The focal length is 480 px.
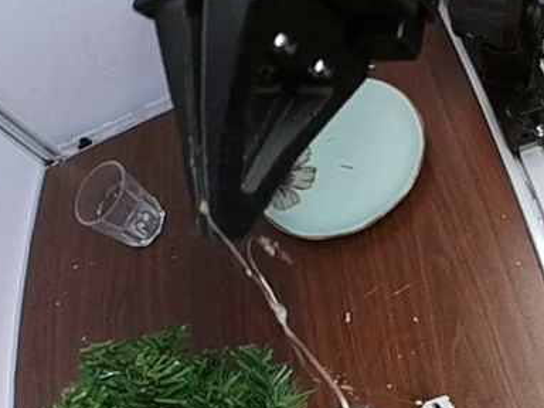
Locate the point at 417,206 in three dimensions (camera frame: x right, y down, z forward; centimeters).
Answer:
(14.2, 0.3, 45.3)

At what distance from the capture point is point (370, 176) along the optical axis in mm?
482

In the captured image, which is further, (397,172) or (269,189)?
(397,172)

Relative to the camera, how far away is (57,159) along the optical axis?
0.845m

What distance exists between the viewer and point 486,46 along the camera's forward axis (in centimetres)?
41.1

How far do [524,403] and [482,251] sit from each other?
5.63 inches

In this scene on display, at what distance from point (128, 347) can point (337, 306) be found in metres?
0.233

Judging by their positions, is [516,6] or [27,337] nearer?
[516,6]

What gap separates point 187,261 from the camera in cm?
55.6

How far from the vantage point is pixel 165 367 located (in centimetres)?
22.8

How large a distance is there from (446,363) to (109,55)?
0.621m

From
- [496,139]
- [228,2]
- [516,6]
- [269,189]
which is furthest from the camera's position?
[496,139]

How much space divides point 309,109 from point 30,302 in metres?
0.663

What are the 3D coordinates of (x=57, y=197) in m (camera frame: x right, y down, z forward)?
(-0.361, -0.007, 0.751)

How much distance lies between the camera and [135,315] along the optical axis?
0.559 metres

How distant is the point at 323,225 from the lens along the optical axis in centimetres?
47.6

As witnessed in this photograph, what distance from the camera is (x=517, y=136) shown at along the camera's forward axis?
16.66 inches
